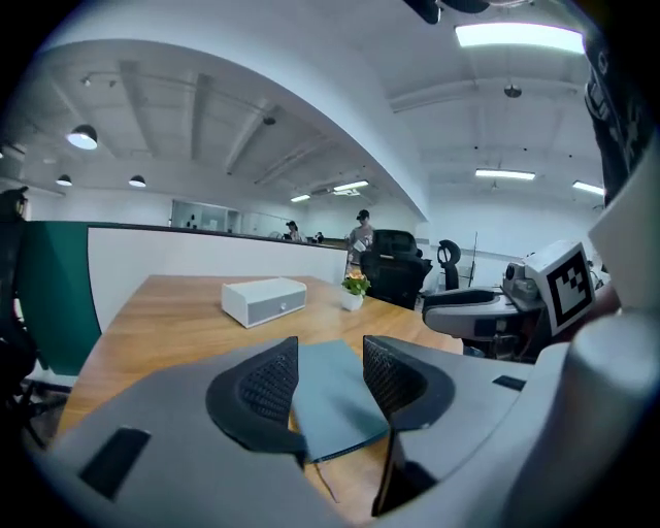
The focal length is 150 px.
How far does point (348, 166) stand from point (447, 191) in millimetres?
2913

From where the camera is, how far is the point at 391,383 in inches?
2.48

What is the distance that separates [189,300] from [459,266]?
4931 mm

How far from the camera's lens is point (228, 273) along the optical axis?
791 millimetres

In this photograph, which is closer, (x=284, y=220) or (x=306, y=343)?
(x=306, y=343)

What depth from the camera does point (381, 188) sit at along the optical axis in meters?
4.562

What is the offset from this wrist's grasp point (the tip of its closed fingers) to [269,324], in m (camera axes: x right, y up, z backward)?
(-0.170, -0.114, -0.285)

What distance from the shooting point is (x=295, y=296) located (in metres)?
0.500

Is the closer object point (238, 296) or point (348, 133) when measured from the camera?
point (238, 296)

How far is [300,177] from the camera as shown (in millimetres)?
5027

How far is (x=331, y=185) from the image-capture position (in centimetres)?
485.9

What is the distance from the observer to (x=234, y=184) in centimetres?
452.1

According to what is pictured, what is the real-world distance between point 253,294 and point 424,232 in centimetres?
477.5

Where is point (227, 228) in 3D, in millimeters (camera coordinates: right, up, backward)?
(-3508, 1206, -4765)

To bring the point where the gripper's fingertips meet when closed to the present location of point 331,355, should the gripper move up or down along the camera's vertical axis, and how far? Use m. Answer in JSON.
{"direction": "down", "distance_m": 0.140}

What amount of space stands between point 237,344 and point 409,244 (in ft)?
3.452

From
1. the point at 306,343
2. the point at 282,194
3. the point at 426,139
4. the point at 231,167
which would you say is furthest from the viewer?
the point at 282,194

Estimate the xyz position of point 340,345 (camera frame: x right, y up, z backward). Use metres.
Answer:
(0.027, -0.195, -0.341)

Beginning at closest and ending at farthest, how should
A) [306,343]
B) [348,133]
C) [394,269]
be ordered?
[306,343], [394,269], [348,133]

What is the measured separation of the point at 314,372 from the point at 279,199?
6290mm

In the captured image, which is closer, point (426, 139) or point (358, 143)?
point (358, 143)

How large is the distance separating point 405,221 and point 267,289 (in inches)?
186.78

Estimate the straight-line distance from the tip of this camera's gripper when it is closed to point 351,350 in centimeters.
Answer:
26.4

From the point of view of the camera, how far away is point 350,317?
0.528 metres

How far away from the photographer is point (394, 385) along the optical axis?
0.061m

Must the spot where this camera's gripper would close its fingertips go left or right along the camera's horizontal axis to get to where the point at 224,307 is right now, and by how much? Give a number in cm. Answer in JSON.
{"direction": "left", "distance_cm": 31.9}

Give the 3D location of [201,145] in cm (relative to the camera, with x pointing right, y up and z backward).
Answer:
(-360.5, 332.8, -302.9)
